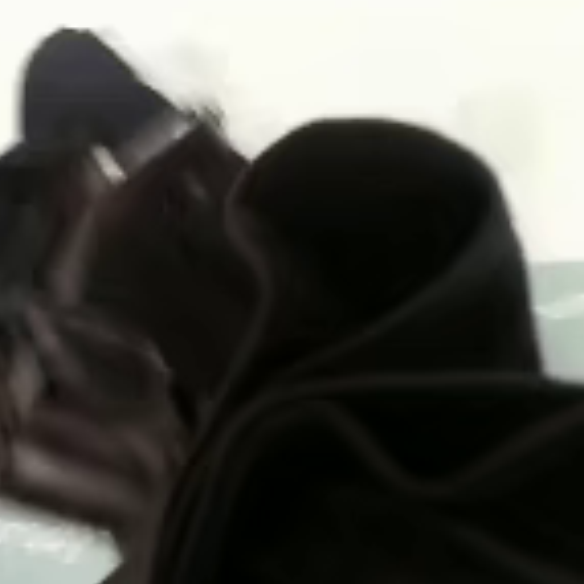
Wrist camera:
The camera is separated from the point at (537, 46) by 43 centimeters.
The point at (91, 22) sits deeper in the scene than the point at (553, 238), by 15 centimeters.
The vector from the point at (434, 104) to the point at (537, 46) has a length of 5 centimeters.
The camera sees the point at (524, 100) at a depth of 43 centimeters.
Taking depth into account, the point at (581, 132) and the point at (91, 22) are 30 centimeters apart.
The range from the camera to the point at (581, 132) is 42 centimeters.
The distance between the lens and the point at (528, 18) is 44 centimeters.
